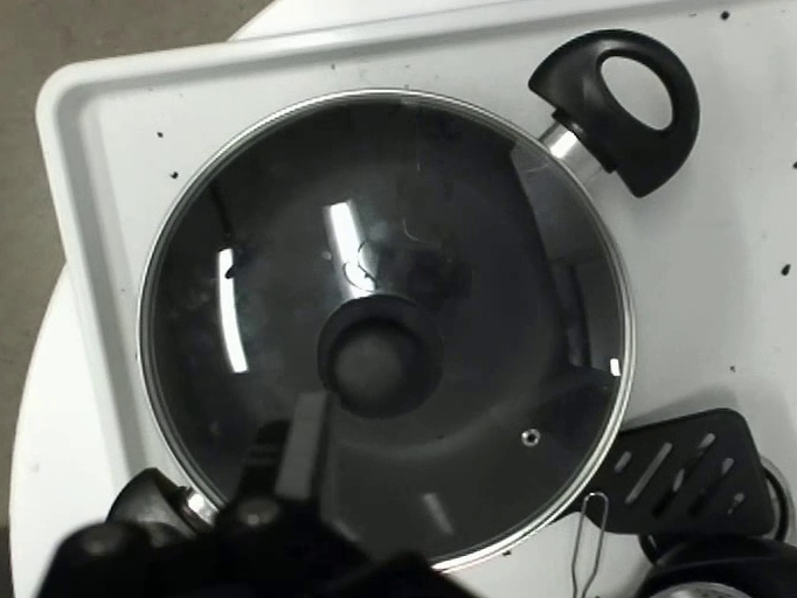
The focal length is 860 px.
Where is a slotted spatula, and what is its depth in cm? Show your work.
Location: (699, 474)
Opposite edges: (585, 505), (767, 467)
Size in pixels = √((767 - 585)² + (505 - 467)²) = 186 px
Actual size ≈ 10.9 cm
Distance = focal length × actual size / size in pixels = 860 × 10.9 / 186 = 50.4 cm
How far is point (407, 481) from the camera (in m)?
0.502
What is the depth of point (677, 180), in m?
0.511
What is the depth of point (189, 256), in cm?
47.8
